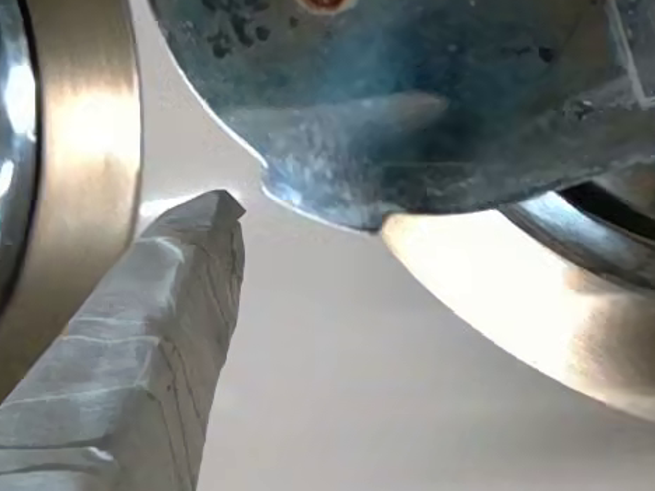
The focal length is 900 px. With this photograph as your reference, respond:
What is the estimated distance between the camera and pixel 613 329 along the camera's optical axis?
234 mm

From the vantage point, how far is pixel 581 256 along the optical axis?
23.3cm

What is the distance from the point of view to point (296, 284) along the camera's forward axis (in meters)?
0.287

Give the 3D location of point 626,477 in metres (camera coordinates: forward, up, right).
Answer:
(0.246, -0.067, 0.085)

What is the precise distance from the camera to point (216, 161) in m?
0.292

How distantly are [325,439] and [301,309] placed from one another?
0.043m

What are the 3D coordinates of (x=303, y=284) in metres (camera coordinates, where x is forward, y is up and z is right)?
(0.286, -0.012, -0.006)

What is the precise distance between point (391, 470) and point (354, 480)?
14mm

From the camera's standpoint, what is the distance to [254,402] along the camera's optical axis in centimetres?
30.4

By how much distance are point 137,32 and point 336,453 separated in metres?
0.144

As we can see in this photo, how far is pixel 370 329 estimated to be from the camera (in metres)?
0.278

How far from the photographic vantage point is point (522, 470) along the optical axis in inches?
10.32

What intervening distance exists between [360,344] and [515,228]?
0.222 ft

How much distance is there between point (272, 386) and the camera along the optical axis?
0.984 feet

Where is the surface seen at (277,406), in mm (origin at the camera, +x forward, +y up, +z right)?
(300, -52, -15)

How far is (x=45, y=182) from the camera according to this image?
1.049ft
